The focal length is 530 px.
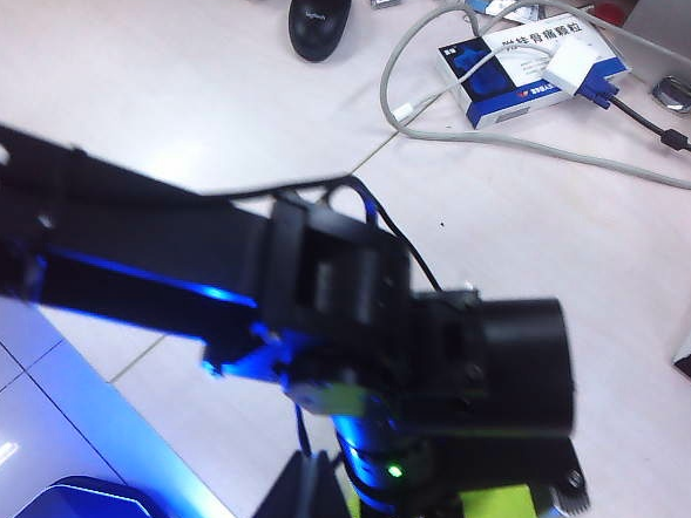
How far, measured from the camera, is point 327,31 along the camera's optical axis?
550 mm

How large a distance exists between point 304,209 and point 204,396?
285 millimetres

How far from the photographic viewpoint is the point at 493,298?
466 millimetres

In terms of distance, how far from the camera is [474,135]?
0.540m

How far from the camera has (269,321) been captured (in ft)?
0.492

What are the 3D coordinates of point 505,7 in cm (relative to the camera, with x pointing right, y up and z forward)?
(18.5, 29.1, 61.1)

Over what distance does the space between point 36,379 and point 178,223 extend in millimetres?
1205

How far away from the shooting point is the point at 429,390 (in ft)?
0.658

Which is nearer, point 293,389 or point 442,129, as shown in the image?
point 293,389

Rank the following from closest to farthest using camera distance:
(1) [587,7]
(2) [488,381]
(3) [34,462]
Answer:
1. (2) [488,381]
2. (1) [587,7]
3. (3) [34,462]

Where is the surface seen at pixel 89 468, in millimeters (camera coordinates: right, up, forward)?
(-512, -419, 1094)

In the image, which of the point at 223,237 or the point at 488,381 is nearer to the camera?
the point at 223,237

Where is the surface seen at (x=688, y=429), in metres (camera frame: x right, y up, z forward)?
(0.278, -0.139, 0.430)

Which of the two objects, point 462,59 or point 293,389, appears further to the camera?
point 462,59

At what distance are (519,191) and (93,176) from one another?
1.451ft

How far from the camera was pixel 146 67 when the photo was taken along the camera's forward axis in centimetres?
54.7

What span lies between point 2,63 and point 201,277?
527 mm

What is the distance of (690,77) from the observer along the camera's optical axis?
553mm

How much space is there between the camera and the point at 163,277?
0.474 feet

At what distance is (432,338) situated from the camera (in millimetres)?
203

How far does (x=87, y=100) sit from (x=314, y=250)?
0.449m

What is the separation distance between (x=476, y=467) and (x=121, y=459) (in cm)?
101.7

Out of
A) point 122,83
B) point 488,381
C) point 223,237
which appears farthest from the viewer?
point 122,83
